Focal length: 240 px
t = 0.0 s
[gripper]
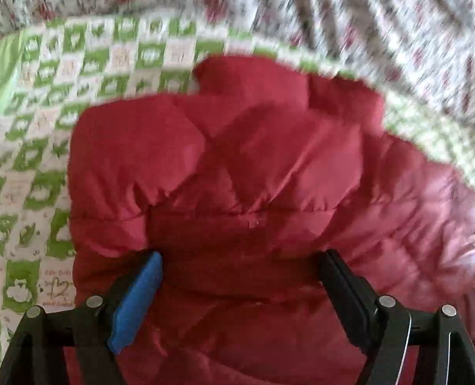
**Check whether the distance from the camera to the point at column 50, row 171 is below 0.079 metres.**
Nope.

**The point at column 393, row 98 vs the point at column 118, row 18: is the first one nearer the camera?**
Nope.

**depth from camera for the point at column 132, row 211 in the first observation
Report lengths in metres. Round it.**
Around 0.11 metres.

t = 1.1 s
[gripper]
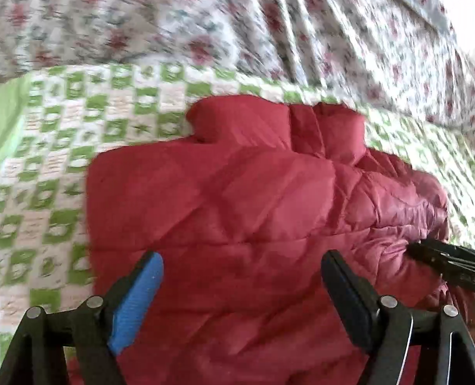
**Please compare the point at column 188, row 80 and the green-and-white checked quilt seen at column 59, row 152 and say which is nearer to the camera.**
The green-and-white checked quilt seen at column 59, row 152.

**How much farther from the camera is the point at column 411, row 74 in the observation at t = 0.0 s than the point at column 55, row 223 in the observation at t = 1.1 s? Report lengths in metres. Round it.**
0.16 metres.

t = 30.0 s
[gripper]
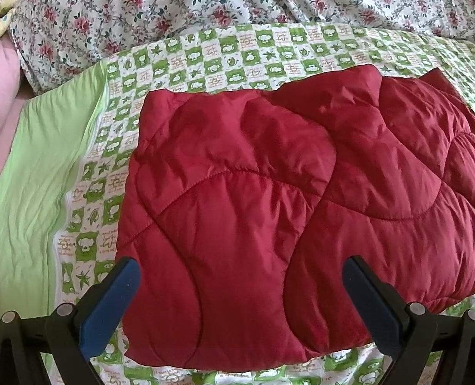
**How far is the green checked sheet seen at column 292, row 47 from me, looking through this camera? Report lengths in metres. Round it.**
Around 0.44 metres.

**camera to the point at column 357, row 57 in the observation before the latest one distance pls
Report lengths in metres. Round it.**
Around 0.36 metres.

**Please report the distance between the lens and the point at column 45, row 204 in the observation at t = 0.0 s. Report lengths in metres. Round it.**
Around 0.16 metres.

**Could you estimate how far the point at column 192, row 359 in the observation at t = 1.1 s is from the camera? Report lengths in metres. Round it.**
Around 0.13 metres.

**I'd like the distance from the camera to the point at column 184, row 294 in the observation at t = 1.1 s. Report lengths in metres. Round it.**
Around 0.15 metres.

